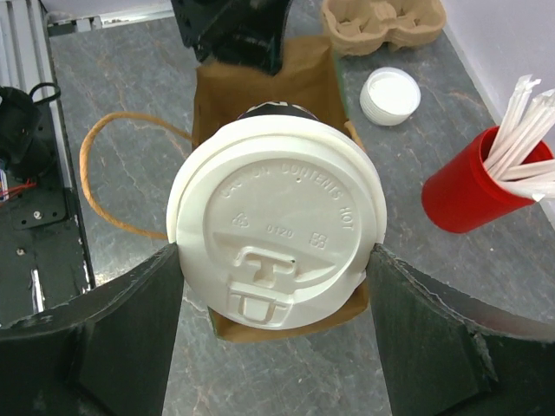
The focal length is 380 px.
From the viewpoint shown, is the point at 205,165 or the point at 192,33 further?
the point at 192,33

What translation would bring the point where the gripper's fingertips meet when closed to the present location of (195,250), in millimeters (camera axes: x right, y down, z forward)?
(-31, -1, -6)

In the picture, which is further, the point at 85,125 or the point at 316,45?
the point at 85,125

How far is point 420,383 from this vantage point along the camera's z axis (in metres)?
0.09

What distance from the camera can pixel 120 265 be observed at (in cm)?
51.8

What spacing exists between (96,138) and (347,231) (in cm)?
54.1

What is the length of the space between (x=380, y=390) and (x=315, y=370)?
9.2 cm

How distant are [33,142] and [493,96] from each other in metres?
0.75

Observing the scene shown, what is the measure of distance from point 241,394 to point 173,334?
406 mm

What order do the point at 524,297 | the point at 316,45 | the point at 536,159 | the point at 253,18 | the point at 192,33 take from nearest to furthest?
the point at 192,33 < the point at 253,18 < the point at 316,45 < the point at 536,159 < the point at 524,297

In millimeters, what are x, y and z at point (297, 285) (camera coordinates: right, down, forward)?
(8, 32, 153)

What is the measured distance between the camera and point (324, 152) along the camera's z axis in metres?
0.13

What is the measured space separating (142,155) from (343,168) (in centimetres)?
50.2

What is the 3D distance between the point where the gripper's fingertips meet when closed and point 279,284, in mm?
14

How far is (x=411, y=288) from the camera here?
9.7 centimetres

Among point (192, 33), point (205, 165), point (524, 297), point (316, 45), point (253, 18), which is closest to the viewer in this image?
point (205, 165)

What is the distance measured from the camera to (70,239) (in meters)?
0.52

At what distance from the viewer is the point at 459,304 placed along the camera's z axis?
8.5 cm

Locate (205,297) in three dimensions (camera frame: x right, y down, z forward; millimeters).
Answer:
(-29, 36, 151)

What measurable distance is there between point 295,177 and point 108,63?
60.8 cm

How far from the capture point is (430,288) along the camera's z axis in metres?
0.10

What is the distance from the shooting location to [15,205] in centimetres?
51.7

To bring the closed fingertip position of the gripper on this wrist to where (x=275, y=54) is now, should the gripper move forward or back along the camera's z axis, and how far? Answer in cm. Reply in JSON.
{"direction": "forward", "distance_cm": 14.0}

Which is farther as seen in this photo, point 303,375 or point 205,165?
point 303,375

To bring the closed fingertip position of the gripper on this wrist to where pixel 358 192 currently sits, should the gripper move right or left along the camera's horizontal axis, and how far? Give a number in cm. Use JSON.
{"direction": "right", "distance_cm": 3.0}

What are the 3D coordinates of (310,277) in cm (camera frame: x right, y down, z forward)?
(1.3, 2.8, 15.2)

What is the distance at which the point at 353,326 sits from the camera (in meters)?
0.52
